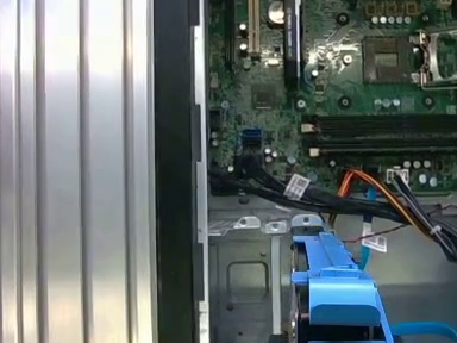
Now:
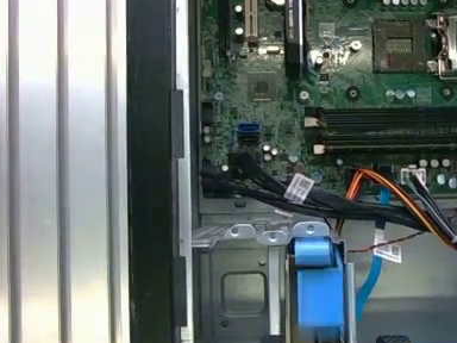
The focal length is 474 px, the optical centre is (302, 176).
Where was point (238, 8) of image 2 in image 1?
[242, 27]
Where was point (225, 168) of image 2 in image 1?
[230, 169]
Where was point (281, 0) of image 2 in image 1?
[280, 19]
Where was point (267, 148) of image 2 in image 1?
[268, 151]
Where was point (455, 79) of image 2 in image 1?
[435, 89]
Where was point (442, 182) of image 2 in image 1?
[423, 181]
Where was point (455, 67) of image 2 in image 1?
[435, 79]
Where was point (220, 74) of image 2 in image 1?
[226, 85]
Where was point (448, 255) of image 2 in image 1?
[427, 245]
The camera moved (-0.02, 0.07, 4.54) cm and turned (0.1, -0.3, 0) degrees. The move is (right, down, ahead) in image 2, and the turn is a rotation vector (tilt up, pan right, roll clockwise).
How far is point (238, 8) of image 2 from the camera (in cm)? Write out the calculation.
In image 1: (242, 27)
Lens distortion: small
Corrected for the turn = (242, 27) rotated by (-0.1, 0.3, 0) degrees = (245, 28)
Parallax in y = 28 - 8 = 20 px
Pixels from centre = 28 - 176 = -148 px
Depth = (focal length · move down - pixels from centre · move ahead) / parallax = (474 · 0.07 - (-148) · 4.54) / 20 = (33.18 - (-671.92)) / 20 = 705.1 / 20 = 35.3 cm
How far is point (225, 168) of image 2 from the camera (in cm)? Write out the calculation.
In image 1: (230, 169)
Lens distortion: small
Corrected for the turn = (230, 169) rotated by (-0.1, 0.3, 0) degrees = (233, 170)
Parallax in x = 233 - 225 = 8 px, too small to triangulate
Depth ≈ 35.6 cm
